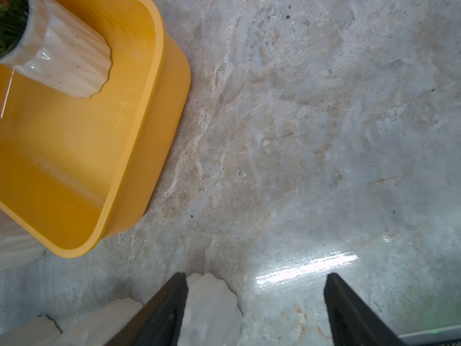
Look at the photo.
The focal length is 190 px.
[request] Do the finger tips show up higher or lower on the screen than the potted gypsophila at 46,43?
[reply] Lower
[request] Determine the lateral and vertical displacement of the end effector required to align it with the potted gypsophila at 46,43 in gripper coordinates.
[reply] Left 240 mm and up 112 mm
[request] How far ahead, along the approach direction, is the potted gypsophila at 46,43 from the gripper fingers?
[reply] 191 mm
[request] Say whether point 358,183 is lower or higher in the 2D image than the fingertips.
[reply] Higher
